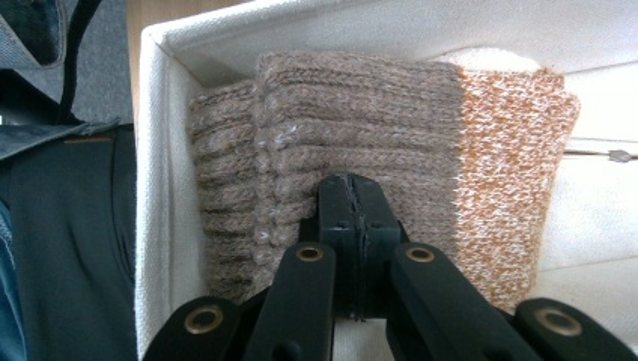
What is the depth value of the spot at pixel (334, 176)? (Unit: mm) Answer: 105 millimetres
what's the real distance the spot at pixel (364, 65) to the knit sock at pixel (361, 143)
(Unit: mm) Answer: 32 millimetres
Work out how far the knit sock at pixel (361, 143) is from the camera's viewpoint. (Unit: mm) Answer: 110 millimetres
I'm checking: the spot at pixel (364, 65) further than 60 millimetres from the camera? Answer: yes
What is the distance between the camera and the spot at pixel (571, 188)? (Unit: mm) Answer: 163 millimetres
